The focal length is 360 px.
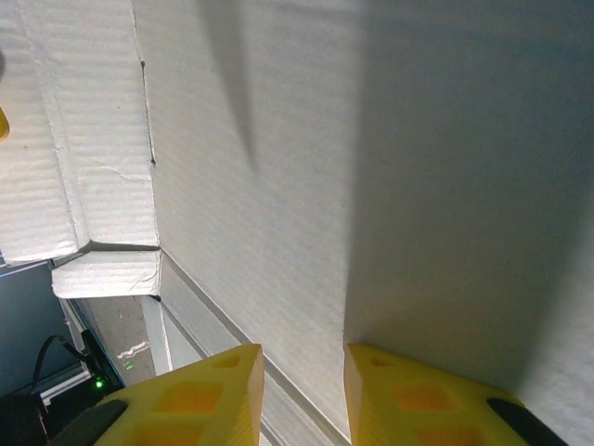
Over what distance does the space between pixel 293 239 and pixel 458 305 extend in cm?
4.5

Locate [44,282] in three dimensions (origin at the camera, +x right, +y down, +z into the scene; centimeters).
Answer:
(-46.5, 10.3, 65.7)

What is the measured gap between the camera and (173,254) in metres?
0.166

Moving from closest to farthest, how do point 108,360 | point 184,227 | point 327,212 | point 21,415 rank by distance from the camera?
point 327,212
point 184,227
point 21,415
point 108,360

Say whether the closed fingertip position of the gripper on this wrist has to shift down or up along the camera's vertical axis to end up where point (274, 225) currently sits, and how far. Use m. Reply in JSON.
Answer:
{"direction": "up", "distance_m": 0.035}

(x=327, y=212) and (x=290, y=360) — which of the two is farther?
(x=290, y=360)

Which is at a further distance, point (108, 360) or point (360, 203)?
point (108, 360)

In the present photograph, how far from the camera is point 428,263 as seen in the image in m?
0.070

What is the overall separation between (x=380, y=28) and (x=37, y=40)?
0.419ft

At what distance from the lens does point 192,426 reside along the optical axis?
0.190 ft

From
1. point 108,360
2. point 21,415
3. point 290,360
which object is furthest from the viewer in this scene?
point 108,360

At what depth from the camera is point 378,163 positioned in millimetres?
72

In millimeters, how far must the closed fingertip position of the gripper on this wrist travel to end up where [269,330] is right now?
31

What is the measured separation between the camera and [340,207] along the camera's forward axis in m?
0.082

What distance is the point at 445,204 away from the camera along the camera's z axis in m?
0.064

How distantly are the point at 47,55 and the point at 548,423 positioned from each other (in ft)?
0.582

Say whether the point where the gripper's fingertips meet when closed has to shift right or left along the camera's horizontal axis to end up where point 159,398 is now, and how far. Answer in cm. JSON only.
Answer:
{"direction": "left", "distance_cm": 2.7}

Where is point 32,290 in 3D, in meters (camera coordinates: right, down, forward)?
(-0.478, 0.114, 0.647)

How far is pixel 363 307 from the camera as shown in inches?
3.42

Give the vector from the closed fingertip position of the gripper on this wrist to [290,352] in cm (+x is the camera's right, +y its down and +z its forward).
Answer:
(-0.4, 0.6, 2.3)

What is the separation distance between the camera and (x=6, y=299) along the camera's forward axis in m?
0.622

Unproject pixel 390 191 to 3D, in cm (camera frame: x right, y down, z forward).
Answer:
(1.8, -0.7, 7.2)

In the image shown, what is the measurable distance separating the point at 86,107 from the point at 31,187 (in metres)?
0.038

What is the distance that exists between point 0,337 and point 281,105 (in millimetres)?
792

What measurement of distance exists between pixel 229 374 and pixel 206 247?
0.072m

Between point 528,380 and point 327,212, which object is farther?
point 327,212

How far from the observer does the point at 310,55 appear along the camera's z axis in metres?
0.076
